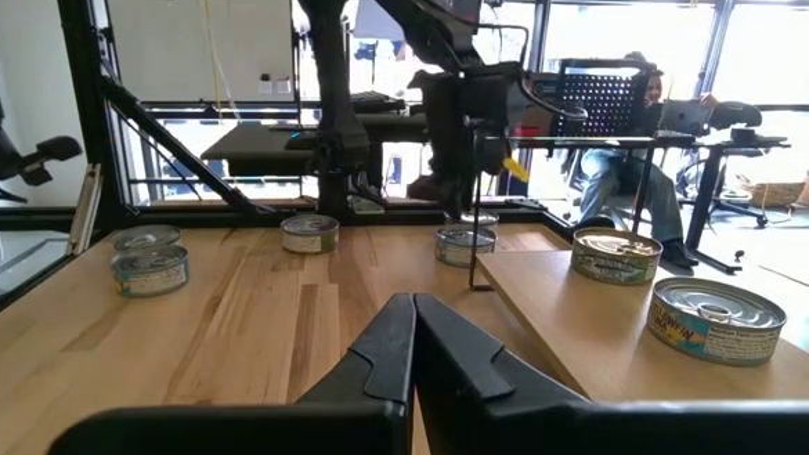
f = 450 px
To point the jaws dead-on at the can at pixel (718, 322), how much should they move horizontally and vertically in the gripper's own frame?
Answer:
0.237 m right / 0.116 m down
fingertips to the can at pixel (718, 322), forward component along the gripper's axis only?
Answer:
0.184 m
